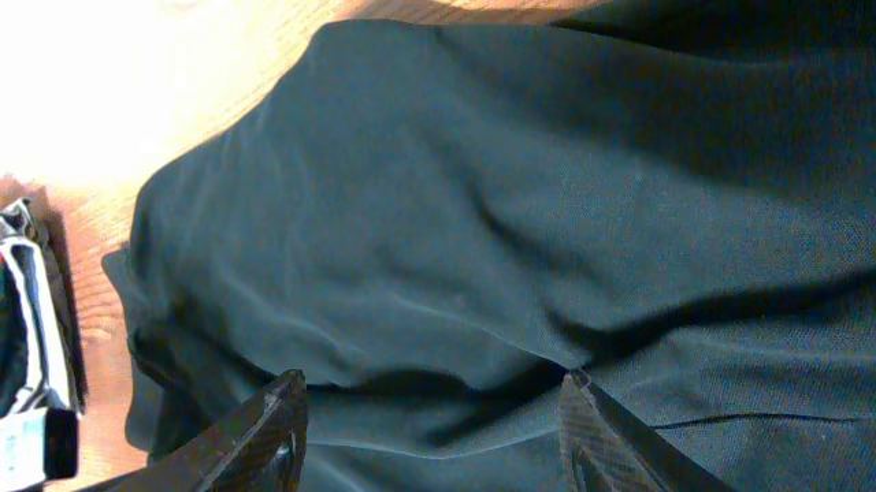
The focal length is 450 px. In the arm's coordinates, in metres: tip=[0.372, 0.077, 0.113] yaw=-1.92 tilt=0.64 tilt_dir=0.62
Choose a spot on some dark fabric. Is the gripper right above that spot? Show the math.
Dark fabric: pixel (503, 205)
Going straight down, the gripper lands at: (570, 308)
Offset right in the image ≈ -0.028 m
Offset up in the image ≈ 0.043 m
Image right, in the arm's axes = (cos(yaw), sin(yaw)) = (cos(-1.92), sin(-1.92)) = (-0.342, -0.940)
Image up, in the arm's axes = (-sin(yaw), cos(yaw)) = (0.940, -0.342)
Move = offset right × image right + offset up × image up = -0.028 × (-0.342, -0.940) + 0.043 × (0.940, -0.342) = (0.050, 0.012) m
Goal = tip + move = (0.372, 0.077) + (0.050, 0.012) = (0.422, 0.089) m
Distance to move = √(0.050² + 0.012²) = 0.051 m
Lined up (within 0.02 m)? 0.051 ≥ 0.02, so no
